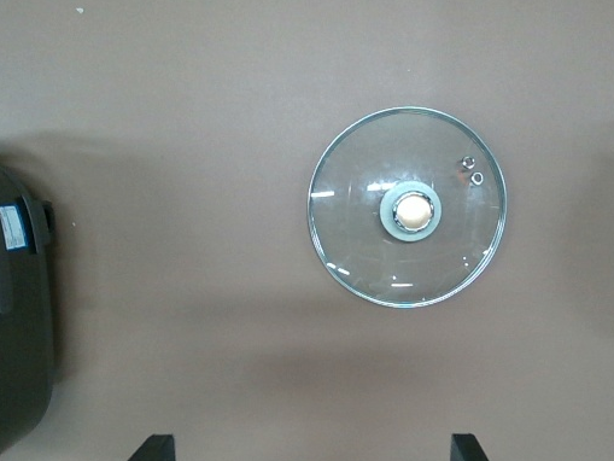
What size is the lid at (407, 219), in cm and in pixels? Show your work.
Actual span ≈ 23.9 cm
Edge pixels: (407, 108), (407, 307)
Span in the image = 307 - 108 = 199 px
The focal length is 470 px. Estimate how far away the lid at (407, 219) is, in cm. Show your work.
Distance from the camera = focal length × actual span / span in the image = 470 × 23.9 / 199 = 56.4 cm
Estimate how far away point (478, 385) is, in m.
0.60
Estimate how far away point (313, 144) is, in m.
0.55
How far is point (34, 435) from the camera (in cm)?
61.5
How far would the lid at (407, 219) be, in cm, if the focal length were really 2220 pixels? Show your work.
Distance from the camera = focal length × actual span / span in the image = 2220 × 23.9 / 199 = 266.6 cm
